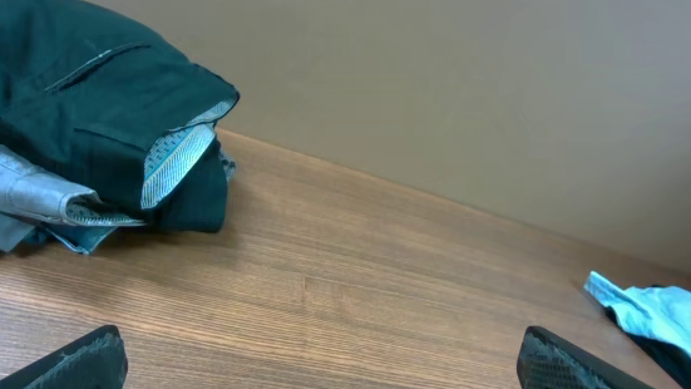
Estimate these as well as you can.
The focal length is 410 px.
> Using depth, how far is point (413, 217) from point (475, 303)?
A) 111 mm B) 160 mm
B
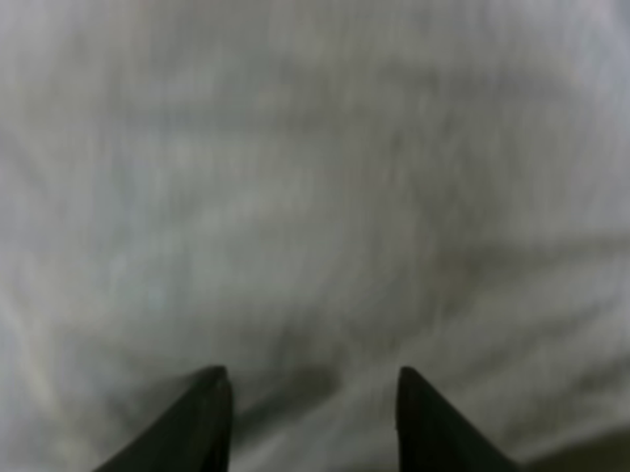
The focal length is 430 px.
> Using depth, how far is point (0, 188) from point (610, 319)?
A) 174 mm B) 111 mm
A
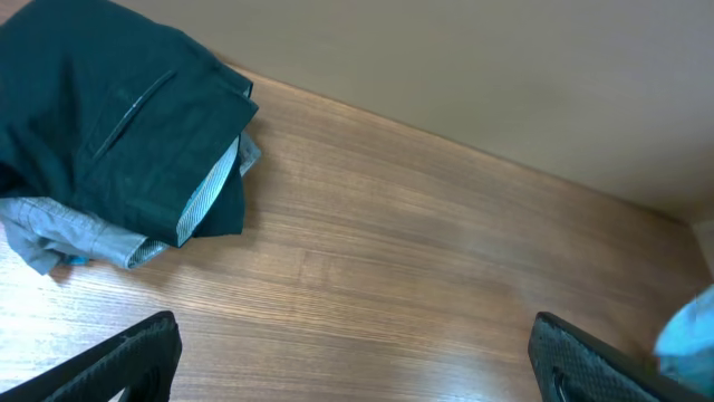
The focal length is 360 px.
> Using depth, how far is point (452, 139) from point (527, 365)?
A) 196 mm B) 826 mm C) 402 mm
C
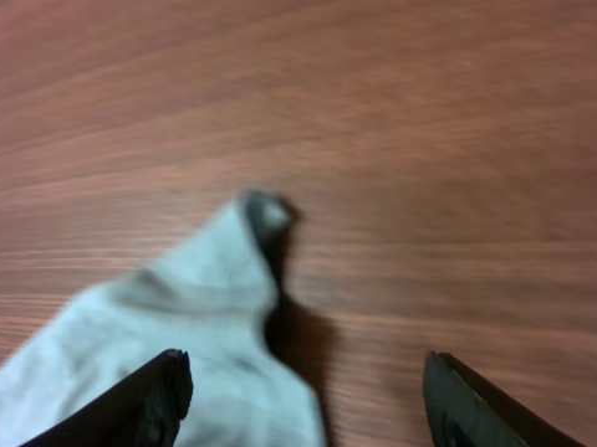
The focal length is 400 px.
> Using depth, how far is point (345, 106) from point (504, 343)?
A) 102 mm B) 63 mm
A
